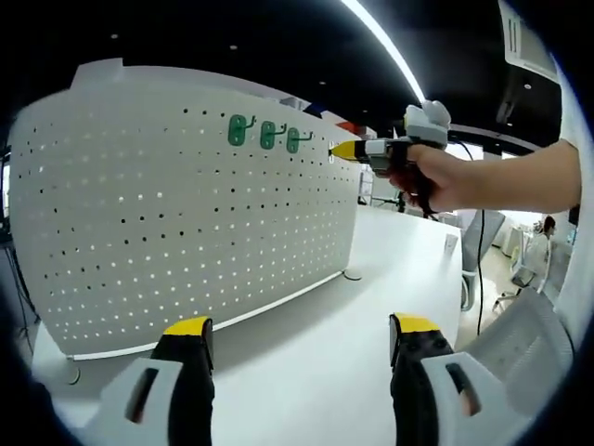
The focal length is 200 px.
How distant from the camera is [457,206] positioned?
19.4cm

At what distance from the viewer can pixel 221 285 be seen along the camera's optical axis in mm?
281

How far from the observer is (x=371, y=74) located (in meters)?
2.360

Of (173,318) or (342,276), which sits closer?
(173,318)

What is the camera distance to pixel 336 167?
40.8 centimetres

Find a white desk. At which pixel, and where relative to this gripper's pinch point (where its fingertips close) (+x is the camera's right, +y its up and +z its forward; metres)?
(372,307), offset (0.164, -0.126, 0.265)

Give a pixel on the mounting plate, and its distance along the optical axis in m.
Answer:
(187,214), 0.220 m

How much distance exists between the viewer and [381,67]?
209.8 cm

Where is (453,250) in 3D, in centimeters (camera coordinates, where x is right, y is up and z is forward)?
(74.5, -11.2, 73.5)

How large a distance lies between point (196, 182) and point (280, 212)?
152 millimetres

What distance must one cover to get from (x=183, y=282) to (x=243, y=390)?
170 mm

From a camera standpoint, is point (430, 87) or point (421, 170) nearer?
point (421, 170)

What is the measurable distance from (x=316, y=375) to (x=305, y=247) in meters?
0.248

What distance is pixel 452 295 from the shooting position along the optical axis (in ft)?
1.327

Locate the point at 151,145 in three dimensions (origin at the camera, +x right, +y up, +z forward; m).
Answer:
(-0.171, 0.094, 0.164)

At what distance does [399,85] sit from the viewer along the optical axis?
8.159ft

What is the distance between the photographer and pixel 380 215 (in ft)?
5.154

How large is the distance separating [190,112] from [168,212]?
0.414 feet

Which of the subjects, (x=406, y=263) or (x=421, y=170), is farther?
(x=406, y=263)
